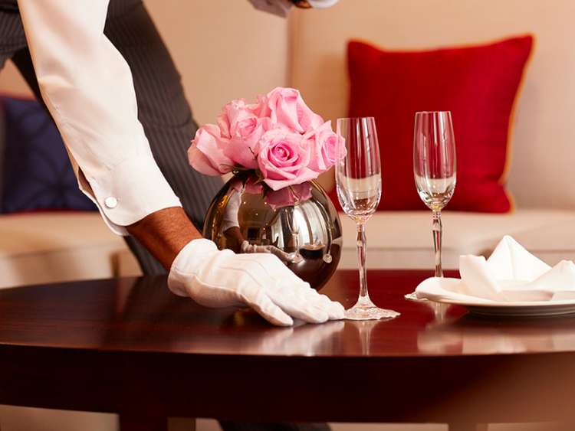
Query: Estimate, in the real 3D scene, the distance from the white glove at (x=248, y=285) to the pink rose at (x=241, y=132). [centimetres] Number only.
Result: 23
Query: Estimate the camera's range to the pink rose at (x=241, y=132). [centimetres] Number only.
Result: 178
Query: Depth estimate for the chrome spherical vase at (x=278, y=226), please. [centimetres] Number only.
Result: 179
